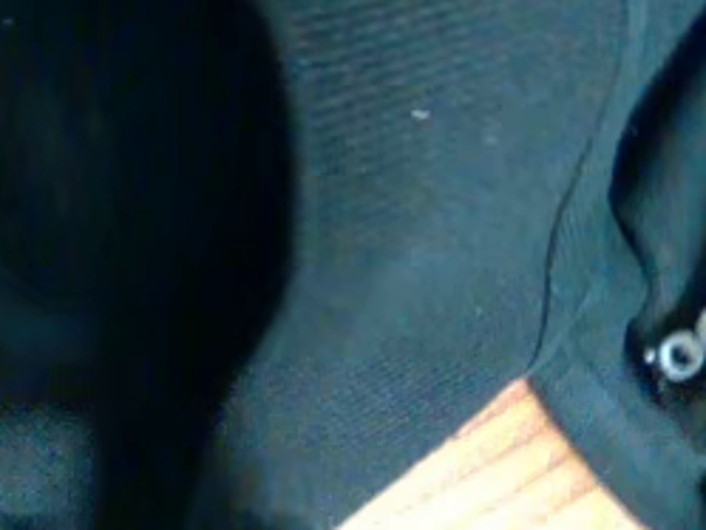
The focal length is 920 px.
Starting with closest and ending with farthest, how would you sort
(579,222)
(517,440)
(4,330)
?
1. (4,330)
2. (579,222)
3. (517,440)

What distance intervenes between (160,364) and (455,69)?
49 millimetres

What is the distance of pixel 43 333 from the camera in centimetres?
9.9

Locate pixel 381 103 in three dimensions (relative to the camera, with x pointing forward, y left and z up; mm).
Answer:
(107, -3, 18)

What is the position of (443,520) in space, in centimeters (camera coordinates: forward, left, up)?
(16.2, -1.4, -4.2)

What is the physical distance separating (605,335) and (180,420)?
8.4 centimetres

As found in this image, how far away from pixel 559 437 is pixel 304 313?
81 millimetres

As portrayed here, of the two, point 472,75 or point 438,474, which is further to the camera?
point 438,474

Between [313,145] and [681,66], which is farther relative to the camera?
[681,66]

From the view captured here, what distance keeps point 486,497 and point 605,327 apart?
3.5 cm

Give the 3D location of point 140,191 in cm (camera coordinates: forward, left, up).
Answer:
(10.2, 2.4, 0.8)

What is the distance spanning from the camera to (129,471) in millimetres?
105

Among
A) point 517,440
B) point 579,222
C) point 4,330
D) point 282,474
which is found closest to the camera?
point 4,330

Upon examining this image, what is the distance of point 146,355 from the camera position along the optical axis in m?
0.105

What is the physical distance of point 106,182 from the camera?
10.0 centimetres

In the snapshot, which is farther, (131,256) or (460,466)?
(460,466)

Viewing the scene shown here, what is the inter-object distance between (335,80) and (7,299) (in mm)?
43

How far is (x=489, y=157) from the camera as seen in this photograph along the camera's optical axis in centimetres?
12.2

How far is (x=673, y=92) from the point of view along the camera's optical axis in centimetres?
15.8

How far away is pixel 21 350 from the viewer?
0.097 metres

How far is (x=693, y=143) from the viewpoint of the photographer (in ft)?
0.531

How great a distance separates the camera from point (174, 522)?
108 mm
